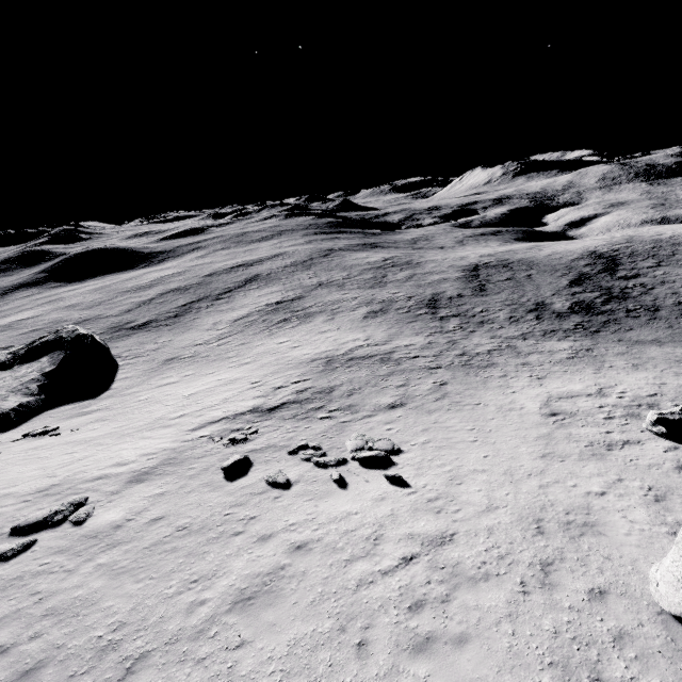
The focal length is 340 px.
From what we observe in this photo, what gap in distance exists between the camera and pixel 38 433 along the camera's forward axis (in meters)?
21.6

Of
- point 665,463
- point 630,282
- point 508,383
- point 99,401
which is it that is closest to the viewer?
point 665,463

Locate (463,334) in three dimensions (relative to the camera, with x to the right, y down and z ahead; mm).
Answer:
(11819, -671, 33031)

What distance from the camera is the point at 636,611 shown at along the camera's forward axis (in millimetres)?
7086

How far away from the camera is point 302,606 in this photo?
7.77 meters

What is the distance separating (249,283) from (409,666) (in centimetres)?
6711

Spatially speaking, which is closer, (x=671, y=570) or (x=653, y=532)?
(x=671, y=570)

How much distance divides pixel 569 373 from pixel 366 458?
694 inches

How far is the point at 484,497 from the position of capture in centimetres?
1113

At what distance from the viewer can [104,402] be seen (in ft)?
91.1

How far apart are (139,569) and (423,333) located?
28.9 meters

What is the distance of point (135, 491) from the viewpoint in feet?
43.1

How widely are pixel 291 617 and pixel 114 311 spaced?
7299cm

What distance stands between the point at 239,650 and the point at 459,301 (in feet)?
134

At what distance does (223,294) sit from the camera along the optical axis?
6450 cm

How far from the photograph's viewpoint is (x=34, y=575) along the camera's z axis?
369 inches

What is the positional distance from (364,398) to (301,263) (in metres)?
60.6

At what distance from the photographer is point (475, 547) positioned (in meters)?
9.02

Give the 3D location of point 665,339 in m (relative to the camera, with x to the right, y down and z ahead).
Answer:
(28.10, -0.14, 29.53)

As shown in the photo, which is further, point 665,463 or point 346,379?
point 346,379

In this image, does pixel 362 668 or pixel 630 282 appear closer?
pixel 362 668

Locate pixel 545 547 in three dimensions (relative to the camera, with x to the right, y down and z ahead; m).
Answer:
(5.32, 5.37, 8.88)

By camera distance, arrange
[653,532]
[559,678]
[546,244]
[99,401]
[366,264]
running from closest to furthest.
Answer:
[559,678] → [653,532] → [99,401] → [366,264] → [546,244]
